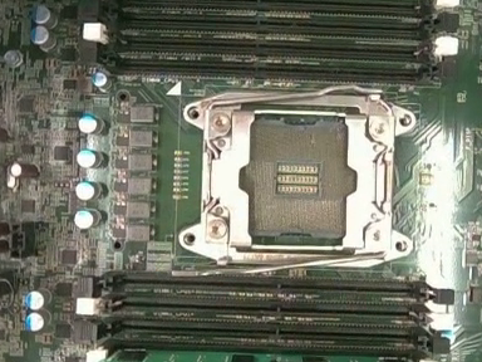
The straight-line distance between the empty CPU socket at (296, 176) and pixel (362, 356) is 8.5 cm.
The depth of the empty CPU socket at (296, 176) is 21.9 cm.
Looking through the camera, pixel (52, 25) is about 23.0 cm away.
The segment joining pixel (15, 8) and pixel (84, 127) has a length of 6.6 cm.
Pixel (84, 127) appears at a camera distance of 22.2 cm.
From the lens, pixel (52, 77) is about 23.1 cm away.
